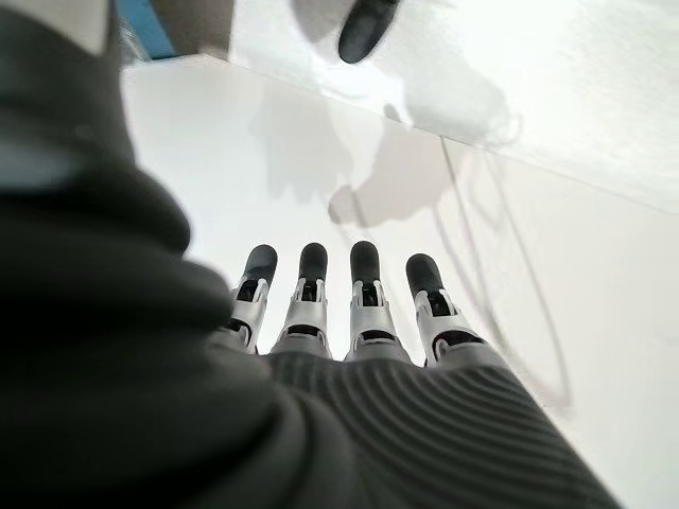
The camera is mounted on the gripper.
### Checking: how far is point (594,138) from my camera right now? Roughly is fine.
20 inches.

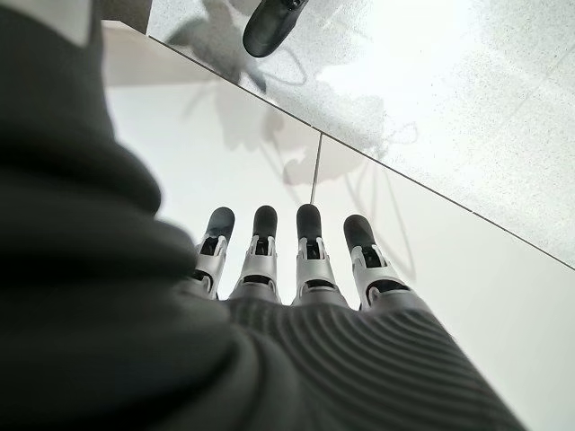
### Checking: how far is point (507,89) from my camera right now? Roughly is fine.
18 inches.

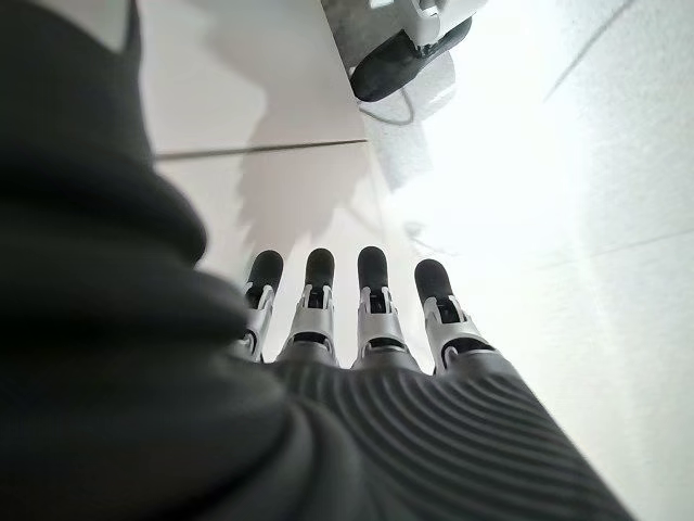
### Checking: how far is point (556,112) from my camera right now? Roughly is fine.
17 inches.

